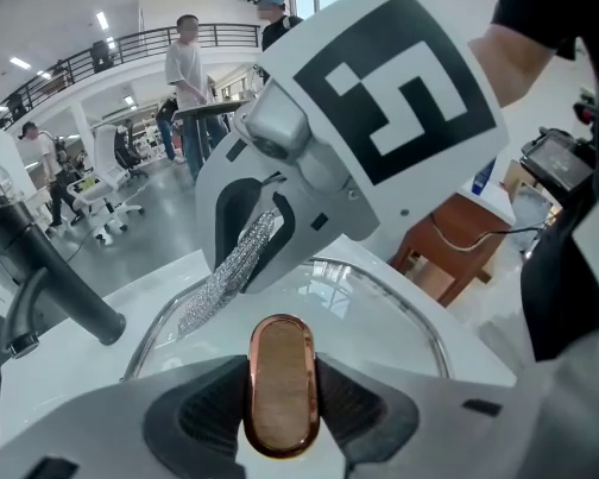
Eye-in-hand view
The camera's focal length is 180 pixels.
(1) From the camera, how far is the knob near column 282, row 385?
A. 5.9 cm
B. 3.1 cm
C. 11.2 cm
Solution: A. 5.9 cm
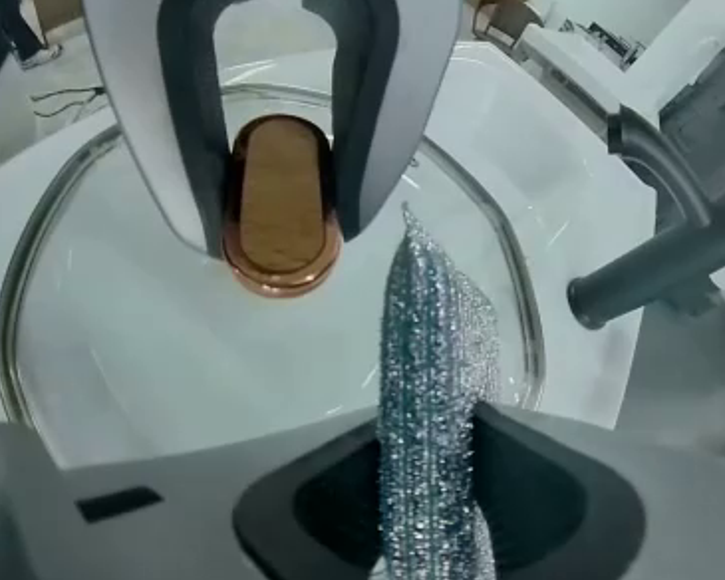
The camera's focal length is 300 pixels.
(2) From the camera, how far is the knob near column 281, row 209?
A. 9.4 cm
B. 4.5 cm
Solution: A. 9.4 cm
